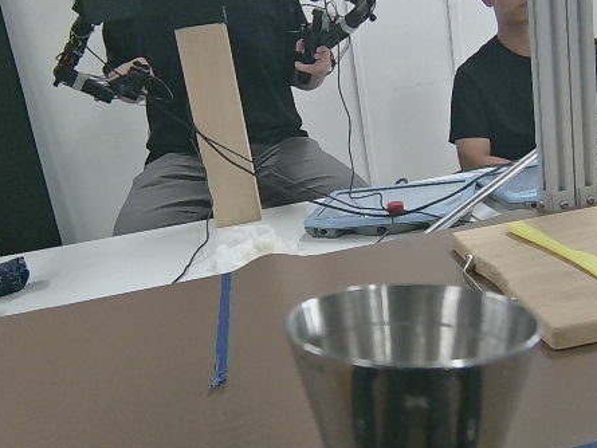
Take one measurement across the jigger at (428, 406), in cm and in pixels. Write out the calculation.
Physical size ~ 5.0 cm
Endpoints: (310, 406), (515, 406)
Apparent size = 515 - 310 = 205 px
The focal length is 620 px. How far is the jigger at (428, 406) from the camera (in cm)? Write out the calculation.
Distance = focal length * physical size / apparent size = 620 * 5.0 / 205 = 15.1 cm
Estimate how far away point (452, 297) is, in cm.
18.4
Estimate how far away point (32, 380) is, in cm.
50.0
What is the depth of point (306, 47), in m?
1.374
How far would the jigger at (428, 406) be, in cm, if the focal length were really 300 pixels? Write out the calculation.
Distance = focal length * physical size / apparent size = 300 * 5.0 / 205 = 7.3 cm
